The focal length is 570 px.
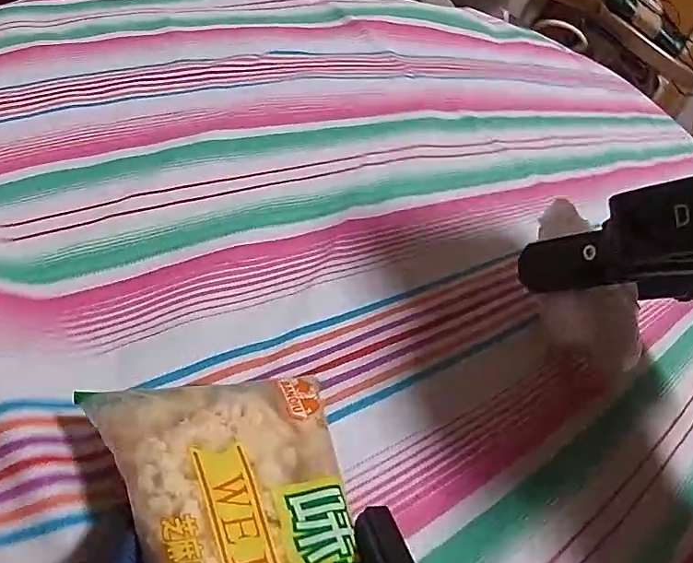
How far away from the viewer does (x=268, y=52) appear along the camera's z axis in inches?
12.35

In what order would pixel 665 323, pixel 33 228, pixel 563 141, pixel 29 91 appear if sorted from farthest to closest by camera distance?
1. pixel 563 141
2. pixel 665 323
3. pixel 29 91
4. pixel 33 228

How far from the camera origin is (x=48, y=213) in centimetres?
17.6

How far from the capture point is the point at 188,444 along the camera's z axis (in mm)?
106

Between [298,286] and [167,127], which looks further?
[167,127]

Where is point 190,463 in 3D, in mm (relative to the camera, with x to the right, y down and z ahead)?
(-30, 35, 103)

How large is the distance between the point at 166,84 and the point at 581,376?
227mm

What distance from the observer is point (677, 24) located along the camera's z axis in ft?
5.078

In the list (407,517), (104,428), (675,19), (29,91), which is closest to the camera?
(104,428)

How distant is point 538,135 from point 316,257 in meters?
0.234

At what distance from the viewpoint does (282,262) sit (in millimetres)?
194

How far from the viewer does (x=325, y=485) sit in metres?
0.109

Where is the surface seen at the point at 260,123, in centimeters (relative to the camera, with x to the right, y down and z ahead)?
(-3.8, -7.4, 25.5)

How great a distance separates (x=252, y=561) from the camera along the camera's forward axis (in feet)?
0.310

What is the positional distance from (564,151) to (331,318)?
0.259m

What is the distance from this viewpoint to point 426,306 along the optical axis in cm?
20.2

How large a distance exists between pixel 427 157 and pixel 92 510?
0.229 meters

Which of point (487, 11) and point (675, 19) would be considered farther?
point (675, 19)

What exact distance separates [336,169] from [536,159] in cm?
15.2

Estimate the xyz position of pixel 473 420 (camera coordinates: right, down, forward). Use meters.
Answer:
(0.041, 0.042, 0.172)

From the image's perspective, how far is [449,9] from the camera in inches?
18.06

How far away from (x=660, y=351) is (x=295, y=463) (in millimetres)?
207

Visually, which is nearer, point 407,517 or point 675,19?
point 407,517
